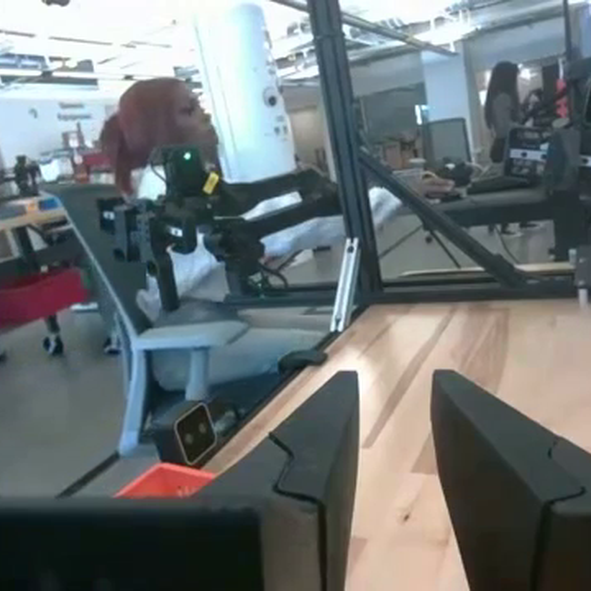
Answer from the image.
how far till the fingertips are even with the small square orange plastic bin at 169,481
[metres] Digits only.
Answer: 0.200
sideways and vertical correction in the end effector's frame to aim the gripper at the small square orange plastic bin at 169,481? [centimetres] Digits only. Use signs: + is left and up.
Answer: [+13.0, -18.8]
